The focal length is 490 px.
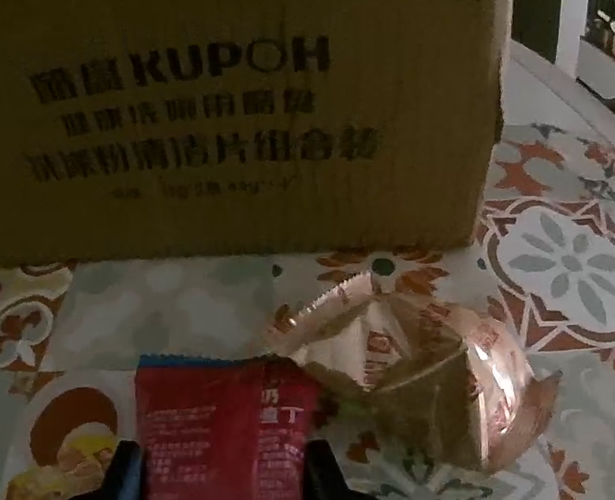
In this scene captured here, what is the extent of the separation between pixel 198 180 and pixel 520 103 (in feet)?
0.907

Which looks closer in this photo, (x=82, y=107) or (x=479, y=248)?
(x=82, y=107)

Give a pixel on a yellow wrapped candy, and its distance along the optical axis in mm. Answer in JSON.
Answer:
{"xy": [66, 466], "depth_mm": 116}

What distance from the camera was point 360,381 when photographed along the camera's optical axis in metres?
0.120

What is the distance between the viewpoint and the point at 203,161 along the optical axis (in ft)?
0.570

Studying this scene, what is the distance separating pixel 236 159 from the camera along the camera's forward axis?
17.4 centimetres

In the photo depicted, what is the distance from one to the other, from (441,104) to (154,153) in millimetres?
104

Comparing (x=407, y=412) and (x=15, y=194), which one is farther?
(x=15, y=194)

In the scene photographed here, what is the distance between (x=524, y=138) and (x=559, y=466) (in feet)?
0.735

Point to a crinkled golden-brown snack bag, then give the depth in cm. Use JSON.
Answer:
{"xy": [421, 379], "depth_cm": 11.6}

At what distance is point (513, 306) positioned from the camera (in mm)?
183

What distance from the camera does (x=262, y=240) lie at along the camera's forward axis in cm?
20.2

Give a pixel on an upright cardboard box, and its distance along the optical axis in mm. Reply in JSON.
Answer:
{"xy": [216, 95], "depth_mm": 156}

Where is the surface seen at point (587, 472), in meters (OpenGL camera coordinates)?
(0.095, -0.066, -0.128)

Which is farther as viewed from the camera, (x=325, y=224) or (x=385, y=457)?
(x=325, y=224)

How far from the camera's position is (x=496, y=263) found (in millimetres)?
202

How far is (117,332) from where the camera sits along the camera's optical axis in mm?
177

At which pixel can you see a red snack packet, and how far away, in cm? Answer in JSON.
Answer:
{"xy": [216, 450], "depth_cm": 9.8}

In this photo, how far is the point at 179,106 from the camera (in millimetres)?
158

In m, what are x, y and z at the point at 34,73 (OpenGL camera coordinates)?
(-0.092, 0.066, -0.144)

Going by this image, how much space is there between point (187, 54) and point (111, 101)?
1.28 inches
